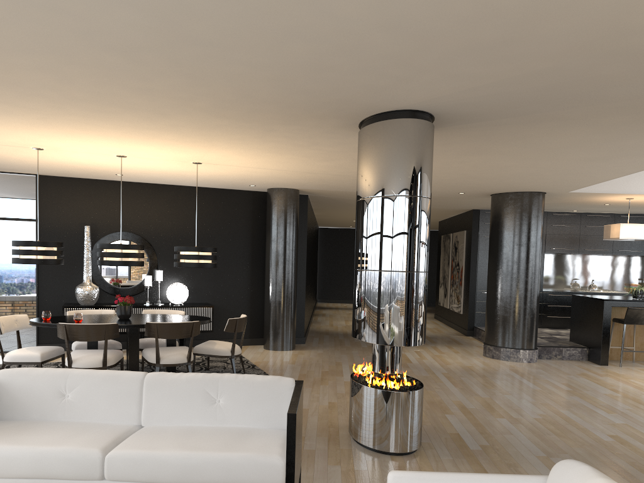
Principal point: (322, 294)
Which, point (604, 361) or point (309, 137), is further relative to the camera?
point (604, 361)

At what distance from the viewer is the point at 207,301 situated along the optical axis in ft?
31.4

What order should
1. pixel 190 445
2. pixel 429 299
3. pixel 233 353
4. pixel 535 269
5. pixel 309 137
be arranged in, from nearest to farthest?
pixel 190 445 < pixel 309 137 < pixel 233 353 < pixel 535 269 < pixel 429 299

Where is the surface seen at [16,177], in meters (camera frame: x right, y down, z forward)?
(-4.62, -1.78, 8.38)

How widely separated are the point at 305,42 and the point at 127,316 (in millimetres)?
4663

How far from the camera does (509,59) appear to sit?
3.18m

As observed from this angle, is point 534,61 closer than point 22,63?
Yes

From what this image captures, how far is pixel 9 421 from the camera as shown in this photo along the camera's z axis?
350cm

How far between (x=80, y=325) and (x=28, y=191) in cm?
370

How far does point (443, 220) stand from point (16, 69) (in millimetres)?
12473

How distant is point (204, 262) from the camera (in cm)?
694

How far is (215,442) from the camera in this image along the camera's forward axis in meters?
3.14

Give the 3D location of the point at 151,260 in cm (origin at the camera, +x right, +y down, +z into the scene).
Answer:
(-281, -56, 916)

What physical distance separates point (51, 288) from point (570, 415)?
7.52m

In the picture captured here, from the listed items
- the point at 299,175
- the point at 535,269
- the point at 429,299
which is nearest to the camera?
the point at 299,175

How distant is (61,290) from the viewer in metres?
8.72

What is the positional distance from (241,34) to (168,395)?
216cm

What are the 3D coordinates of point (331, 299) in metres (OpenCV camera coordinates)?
(0.33, 0.16, 20.25)

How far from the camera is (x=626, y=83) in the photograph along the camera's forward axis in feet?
11.6

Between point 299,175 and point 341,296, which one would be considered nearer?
point 299,175

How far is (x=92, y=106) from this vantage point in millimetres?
4463

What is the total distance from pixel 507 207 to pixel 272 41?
680cm

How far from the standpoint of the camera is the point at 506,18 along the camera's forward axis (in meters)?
2.65
